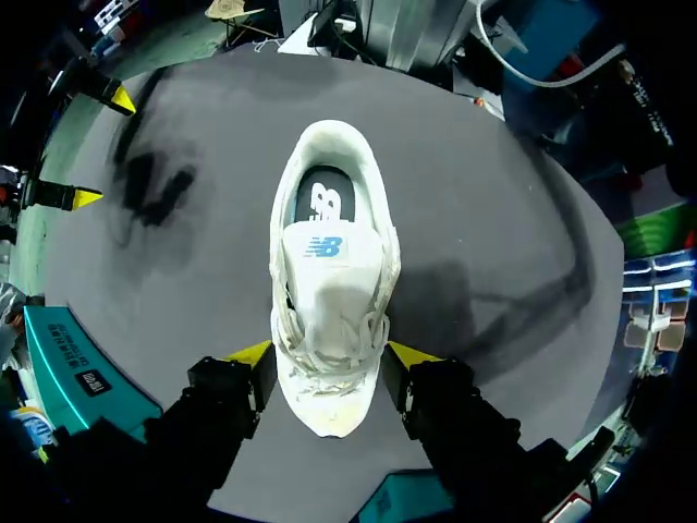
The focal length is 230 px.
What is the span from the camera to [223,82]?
0.271 metres

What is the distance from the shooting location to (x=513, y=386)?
0.792 feet

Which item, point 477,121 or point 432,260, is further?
point 477,121

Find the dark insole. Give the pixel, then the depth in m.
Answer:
(325,195), 0.220 m

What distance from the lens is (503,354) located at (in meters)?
0.246

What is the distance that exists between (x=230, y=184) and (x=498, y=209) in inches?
14.25

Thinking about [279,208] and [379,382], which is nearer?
[279,208]

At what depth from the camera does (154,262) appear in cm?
24.1

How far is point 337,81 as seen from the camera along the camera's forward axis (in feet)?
0.905

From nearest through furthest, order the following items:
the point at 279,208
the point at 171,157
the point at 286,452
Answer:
the point at 279,208 → the point at 286,452 → the point at 171,157

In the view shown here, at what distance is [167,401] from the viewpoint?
0.724 feet

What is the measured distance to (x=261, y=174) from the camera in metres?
0.257

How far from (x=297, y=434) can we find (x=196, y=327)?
184 millimetres

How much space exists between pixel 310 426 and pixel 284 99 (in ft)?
1.331

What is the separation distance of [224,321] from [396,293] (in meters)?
0.201

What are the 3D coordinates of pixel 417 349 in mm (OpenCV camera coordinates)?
(90, 103, 244)

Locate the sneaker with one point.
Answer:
(332, 315)

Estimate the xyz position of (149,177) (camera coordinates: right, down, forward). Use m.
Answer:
(-0.298, -0.131, 0.251)

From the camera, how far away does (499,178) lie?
27.1 centimetres
